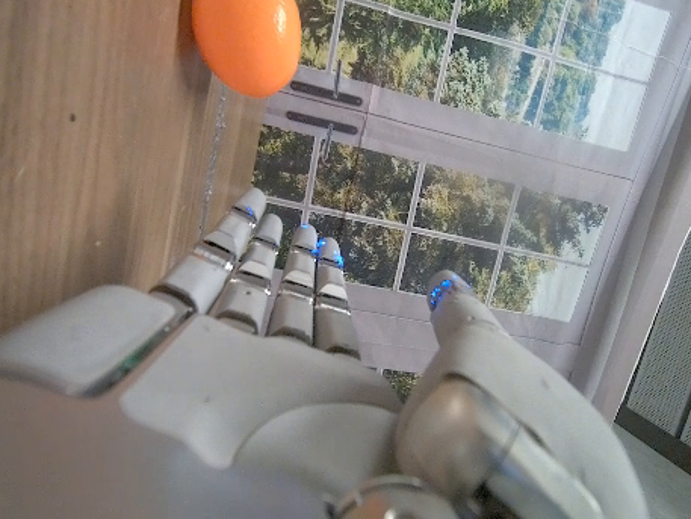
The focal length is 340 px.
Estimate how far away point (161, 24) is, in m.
0.195
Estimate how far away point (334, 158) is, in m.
0.624
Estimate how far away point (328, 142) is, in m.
0.617
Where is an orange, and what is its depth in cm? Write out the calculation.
Pixel: (245, 31)
Edge pixels: (194, 36), (300, 36)
Span in the image = 300 − 194 = 106 px
Actual span ≈ 6.9 cm
Distance = focal length × actual span / span in the image = 340 × 6.9 / 106 = 22.1 cm
